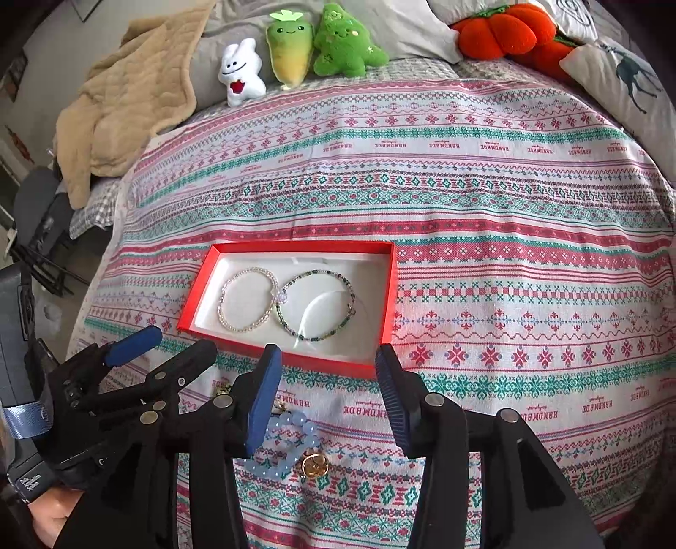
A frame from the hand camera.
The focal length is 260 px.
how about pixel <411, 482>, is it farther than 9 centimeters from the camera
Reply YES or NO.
YES.
